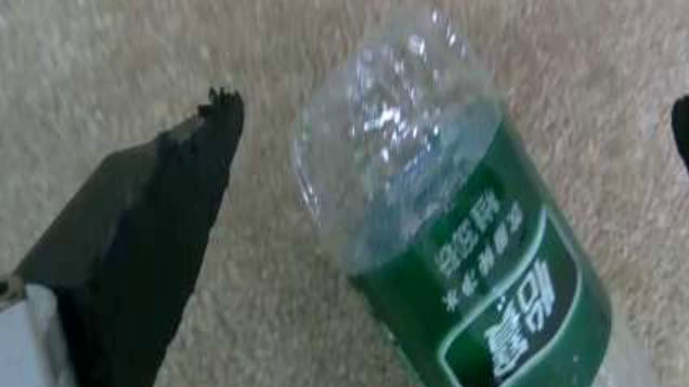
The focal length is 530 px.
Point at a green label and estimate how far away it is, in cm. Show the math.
Location: (494, 305)
Edges: (406, 357), (578, 247)
Size in the image = sqrt((578 - 406)^2 + (357 - 247)^2) = 204 px
True size: about 5.3 cm
Depth = focal length * true size / size in the image = 530 * 5.3 / 204 = 13.8 cm
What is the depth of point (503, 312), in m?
0.135
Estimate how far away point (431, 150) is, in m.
0.141
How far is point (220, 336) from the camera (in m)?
0.173
